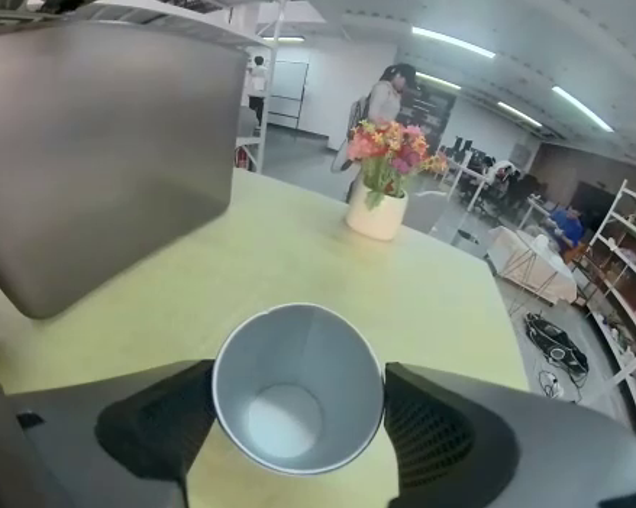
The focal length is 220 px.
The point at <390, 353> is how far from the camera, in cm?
20.8cm

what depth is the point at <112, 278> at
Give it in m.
0.179m

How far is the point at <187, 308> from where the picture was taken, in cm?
18.8cm

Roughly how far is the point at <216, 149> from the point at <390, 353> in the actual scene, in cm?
33.0cm

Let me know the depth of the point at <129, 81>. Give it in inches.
4.6in

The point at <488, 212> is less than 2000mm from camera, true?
No

